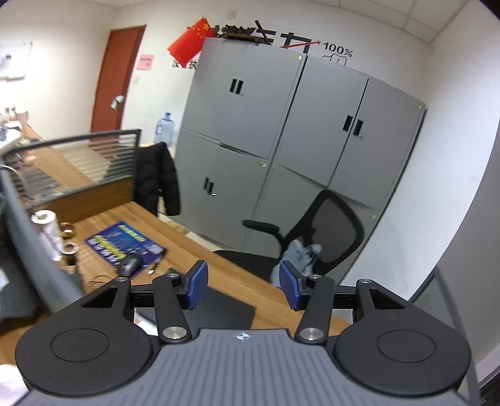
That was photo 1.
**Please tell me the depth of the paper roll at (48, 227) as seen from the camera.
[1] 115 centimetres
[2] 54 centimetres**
[2]

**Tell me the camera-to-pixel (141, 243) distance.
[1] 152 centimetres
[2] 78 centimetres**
[2]

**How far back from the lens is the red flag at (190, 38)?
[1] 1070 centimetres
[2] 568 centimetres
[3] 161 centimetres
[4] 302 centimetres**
[3]

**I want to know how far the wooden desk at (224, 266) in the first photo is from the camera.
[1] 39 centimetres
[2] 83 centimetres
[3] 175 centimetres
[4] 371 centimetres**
[2]

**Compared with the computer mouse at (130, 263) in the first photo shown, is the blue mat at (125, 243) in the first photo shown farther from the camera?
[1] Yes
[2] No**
[1]

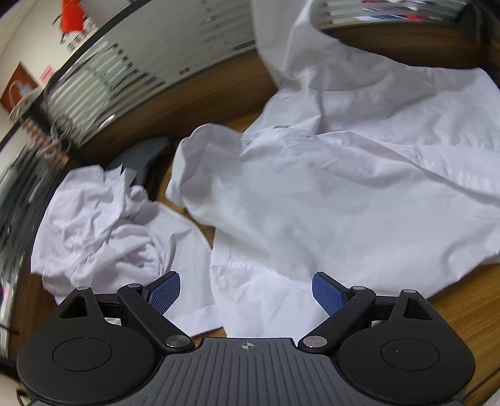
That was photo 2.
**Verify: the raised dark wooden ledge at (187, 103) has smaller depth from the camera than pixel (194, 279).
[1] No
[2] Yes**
[1]

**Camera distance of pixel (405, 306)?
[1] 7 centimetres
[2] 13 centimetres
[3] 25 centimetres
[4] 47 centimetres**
[1]

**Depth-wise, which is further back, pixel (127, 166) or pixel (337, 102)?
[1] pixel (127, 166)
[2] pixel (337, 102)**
[1]

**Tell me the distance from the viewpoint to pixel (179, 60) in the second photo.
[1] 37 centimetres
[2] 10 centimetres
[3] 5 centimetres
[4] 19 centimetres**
[1]

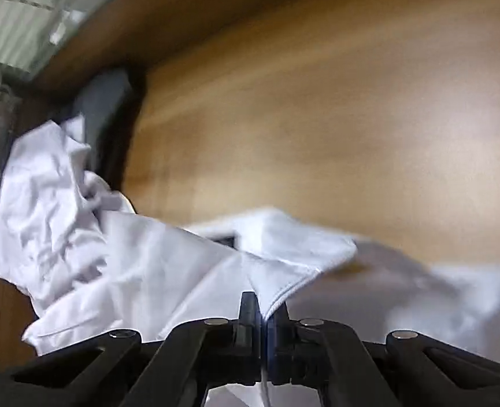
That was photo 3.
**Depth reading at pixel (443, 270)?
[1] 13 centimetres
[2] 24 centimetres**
[2]

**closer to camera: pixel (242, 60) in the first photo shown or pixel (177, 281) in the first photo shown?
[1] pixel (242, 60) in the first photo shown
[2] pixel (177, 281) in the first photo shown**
[2]

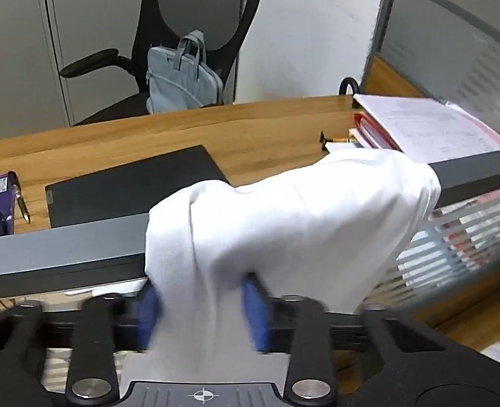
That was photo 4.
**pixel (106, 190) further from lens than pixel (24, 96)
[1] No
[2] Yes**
[1]

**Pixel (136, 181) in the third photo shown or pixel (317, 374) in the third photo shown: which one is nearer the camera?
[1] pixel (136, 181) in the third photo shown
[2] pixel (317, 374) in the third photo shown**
[2]

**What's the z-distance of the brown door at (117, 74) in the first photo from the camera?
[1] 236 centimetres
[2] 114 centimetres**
[1]

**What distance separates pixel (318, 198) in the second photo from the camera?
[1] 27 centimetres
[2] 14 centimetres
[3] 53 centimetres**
[1]

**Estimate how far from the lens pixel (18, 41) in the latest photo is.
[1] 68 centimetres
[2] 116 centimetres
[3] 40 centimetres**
[2]

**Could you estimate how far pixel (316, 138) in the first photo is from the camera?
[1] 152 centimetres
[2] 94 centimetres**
[1]

